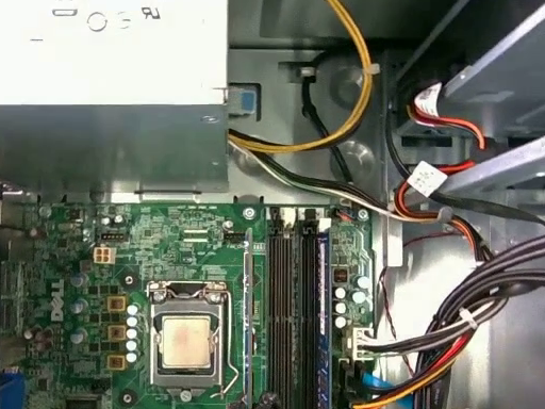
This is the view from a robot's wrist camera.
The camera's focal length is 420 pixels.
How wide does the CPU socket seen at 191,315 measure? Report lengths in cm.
4.6

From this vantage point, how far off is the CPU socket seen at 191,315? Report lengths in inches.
10.4

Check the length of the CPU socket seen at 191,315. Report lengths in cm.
6.7

